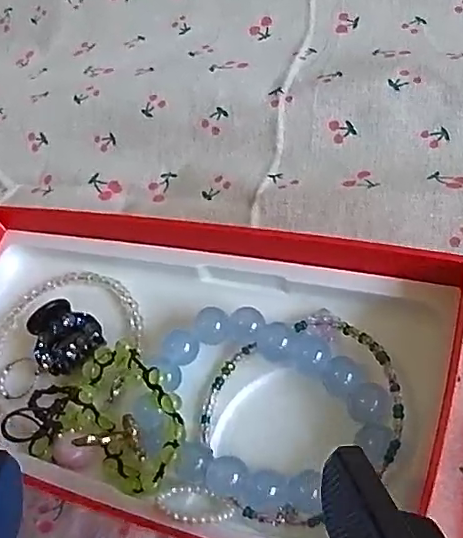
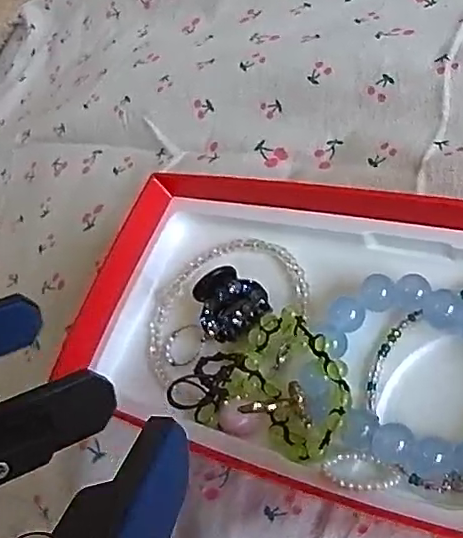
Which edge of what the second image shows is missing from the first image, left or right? left
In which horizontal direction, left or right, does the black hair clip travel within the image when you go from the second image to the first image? left
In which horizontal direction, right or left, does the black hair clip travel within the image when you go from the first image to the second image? right
